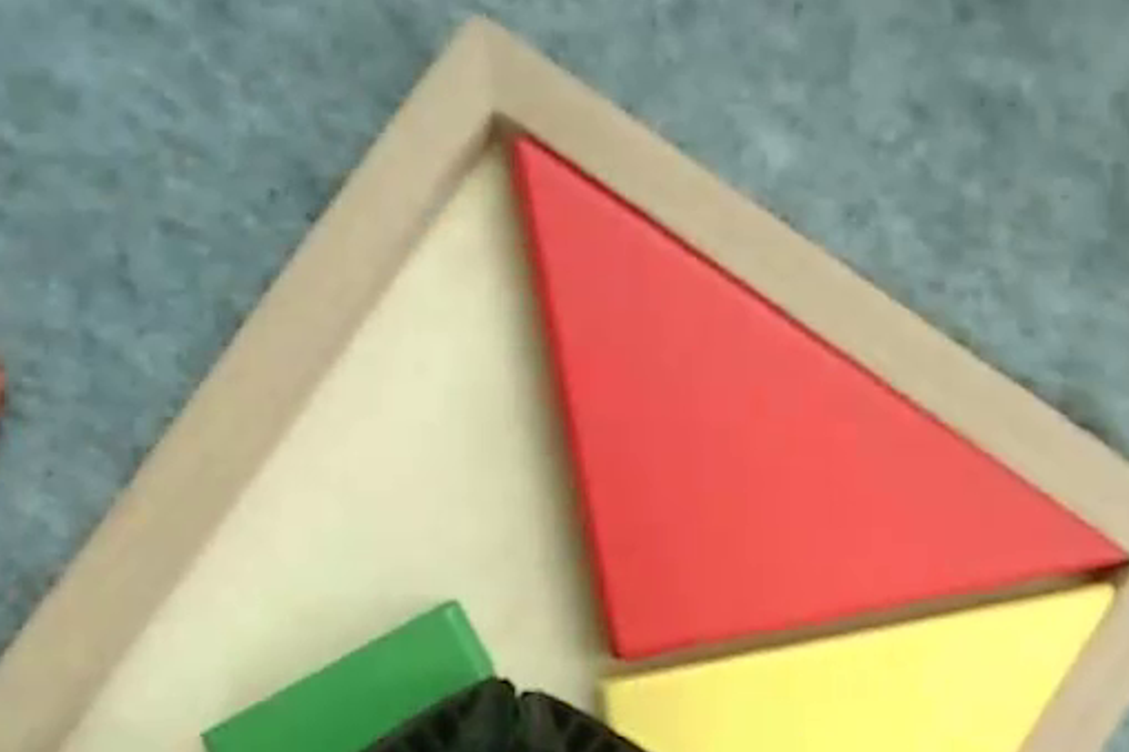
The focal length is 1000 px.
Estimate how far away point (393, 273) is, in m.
0.127
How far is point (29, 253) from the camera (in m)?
0.127
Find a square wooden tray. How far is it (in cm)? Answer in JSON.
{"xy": [360, 469], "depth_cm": 12.7}
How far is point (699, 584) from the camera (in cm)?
12.4
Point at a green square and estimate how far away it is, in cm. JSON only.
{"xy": [285, 744], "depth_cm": 12.0}
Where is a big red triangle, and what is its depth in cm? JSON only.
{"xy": [768, 489], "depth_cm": 12.5}
